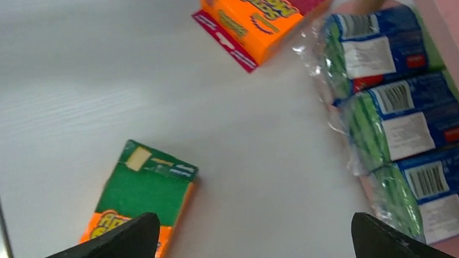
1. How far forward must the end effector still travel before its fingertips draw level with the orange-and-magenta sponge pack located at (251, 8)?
291 millimetres from the fingertips.
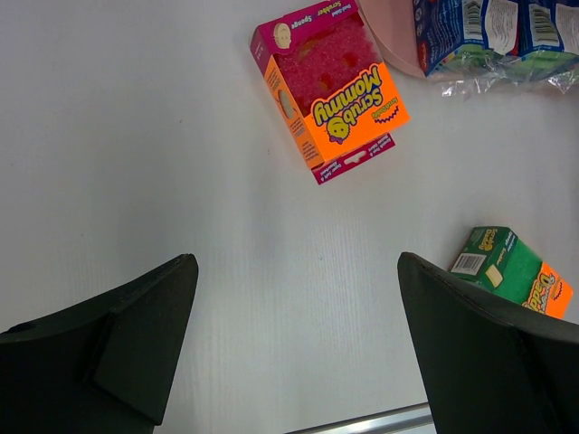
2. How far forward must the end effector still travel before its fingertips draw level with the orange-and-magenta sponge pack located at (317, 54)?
239 millimetres from the fingertips.
